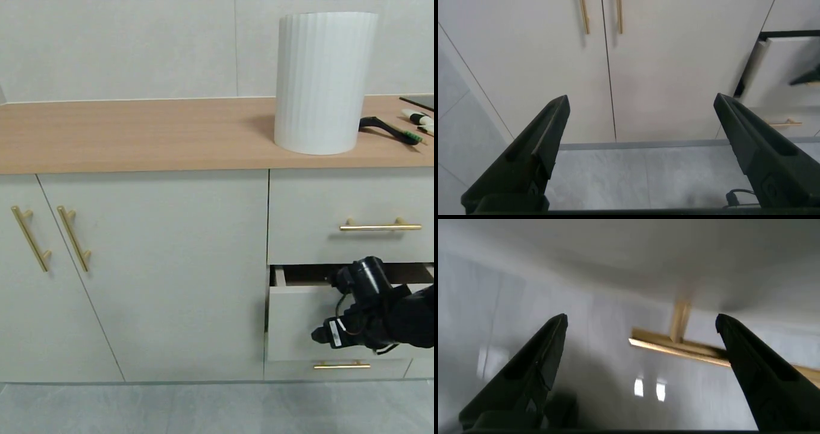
The point at (491, 333) appears at a camera distance of 53.2 cm.
The distance from the camera to the point at (526, 317) is 51.5 cm.
Measured in 3D, the distance from the point at (471, 312) to the point at (494, 328) is 7.8 cm.
The segment joining the point at (522, 313) and the point at (491, 333) has a length of 11.7 cm.
From the viewpoint of this photo, the point at (494, 328) is 52.8 cm away.
The point at (520, 313) lies at a distance from the point at (526, 317) of about 1.9 cm.
